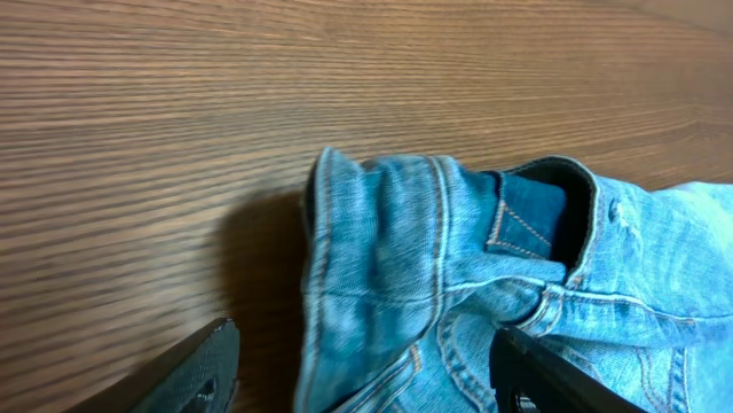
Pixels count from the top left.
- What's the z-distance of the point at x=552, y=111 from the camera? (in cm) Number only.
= 29.6
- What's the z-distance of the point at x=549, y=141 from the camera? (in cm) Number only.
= 28.1
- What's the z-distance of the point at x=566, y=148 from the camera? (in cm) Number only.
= 29.0
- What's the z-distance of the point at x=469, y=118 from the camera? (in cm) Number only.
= 24.4
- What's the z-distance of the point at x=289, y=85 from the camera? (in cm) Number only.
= 18.5
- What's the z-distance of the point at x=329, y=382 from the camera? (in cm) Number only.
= 12.7
